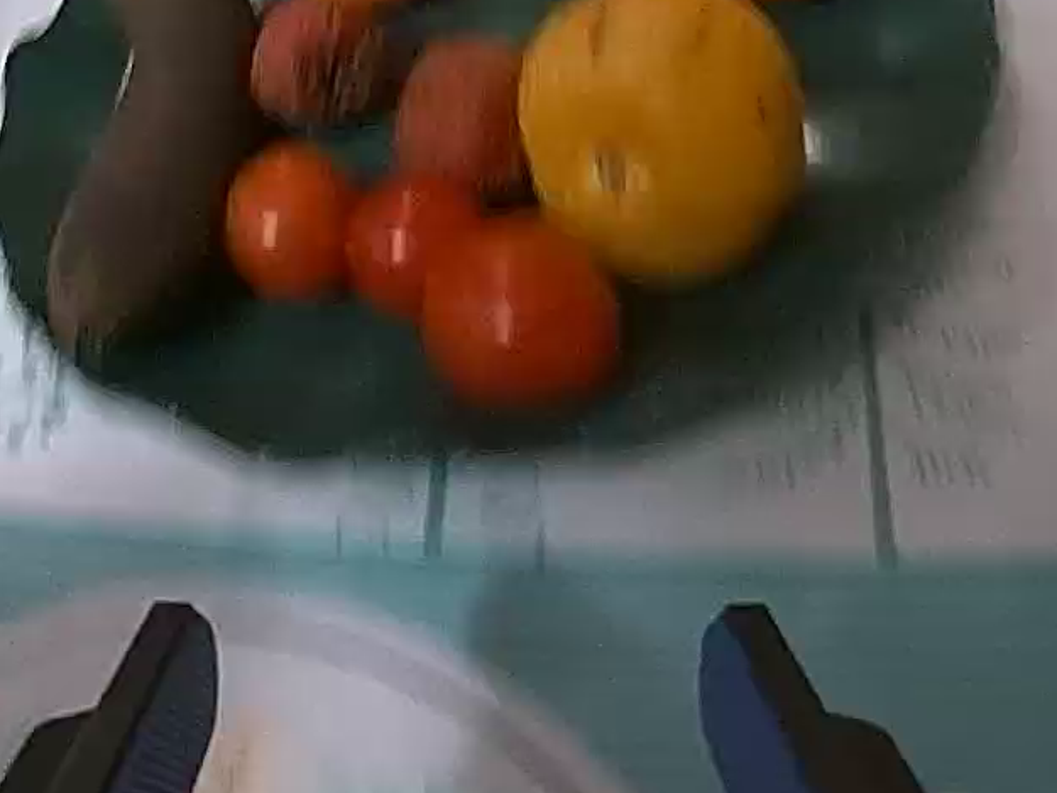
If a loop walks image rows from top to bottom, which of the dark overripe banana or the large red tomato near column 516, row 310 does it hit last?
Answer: the large red tomato
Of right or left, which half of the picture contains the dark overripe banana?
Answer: left
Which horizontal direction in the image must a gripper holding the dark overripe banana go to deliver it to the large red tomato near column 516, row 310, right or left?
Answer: right
